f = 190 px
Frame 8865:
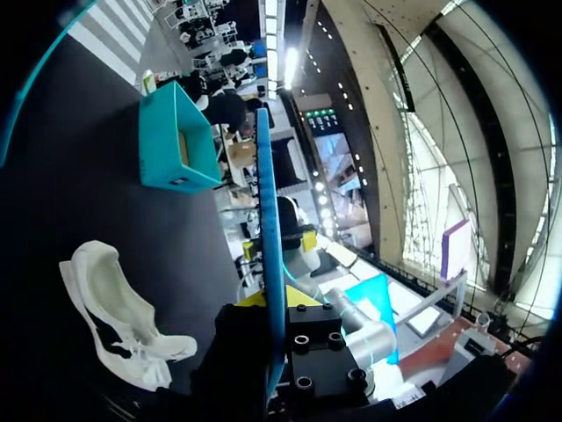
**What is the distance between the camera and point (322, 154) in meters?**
The depth is 6.36 m.

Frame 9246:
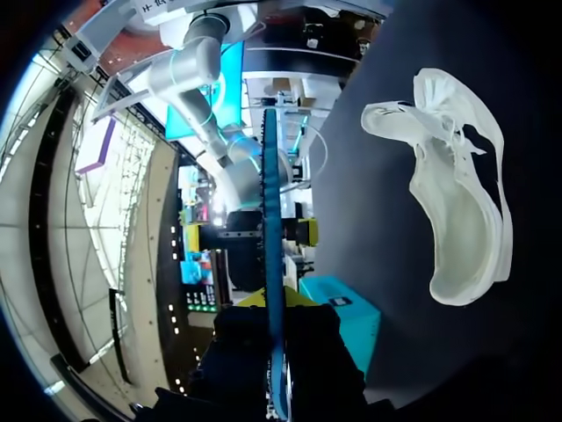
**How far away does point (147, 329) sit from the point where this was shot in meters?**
It's 3.95 m away.

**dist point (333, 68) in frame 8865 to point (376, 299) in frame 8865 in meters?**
Looks like 7.60 m.

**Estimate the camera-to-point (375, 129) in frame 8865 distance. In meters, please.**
Its depth is about 4.74 m.

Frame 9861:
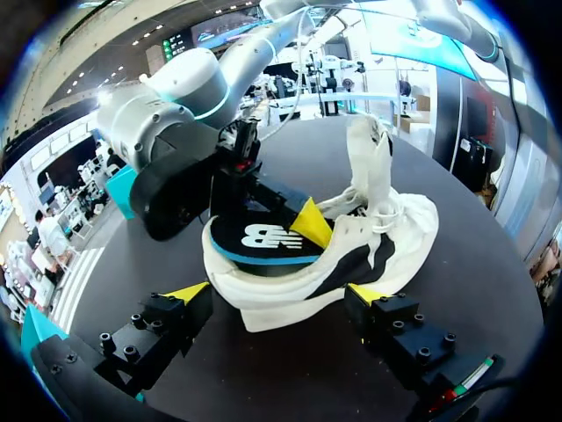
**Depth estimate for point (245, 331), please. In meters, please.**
The depth is 0.18 m.

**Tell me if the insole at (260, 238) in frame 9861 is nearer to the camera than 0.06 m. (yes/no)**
No.

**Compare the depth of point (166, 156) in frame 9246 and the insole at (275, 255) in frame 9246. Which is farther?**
Point (166, 156) in frame 9246 sits farther back.

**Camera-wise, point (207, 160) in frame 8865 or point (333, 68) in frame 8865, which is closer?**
The nearer one is point (207, 160) in frame 8865.

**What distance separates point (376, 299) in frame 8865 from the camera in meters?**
About 1.29 m.

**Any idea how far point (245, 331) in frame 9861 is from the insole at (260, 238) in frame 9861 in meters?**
Approximately 0.12 m.

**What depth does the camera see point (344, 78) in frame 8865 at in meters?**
Depth: 5.20 m.

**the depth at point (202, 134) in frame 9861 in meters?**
Roughly 0.15 m.

